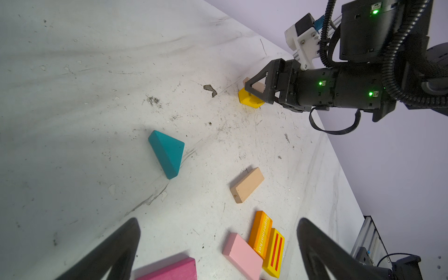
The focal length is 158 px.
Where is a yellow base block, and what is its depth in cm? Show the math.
Location: (250, 100)
Endpoints: (238, 92), (259, 107)
Apparent span = sqrt((259 - 238)**2 + (107 - 92)**2) = 26 px
True span ~ 6.2 cm
Depth = focal length * true span / apparent span = 158 * 6.2 / 26 = 37.7 cm
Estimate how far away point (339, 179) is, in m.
0.569
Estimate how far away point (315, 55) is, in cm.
26.0
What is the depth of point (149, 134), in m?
0.213
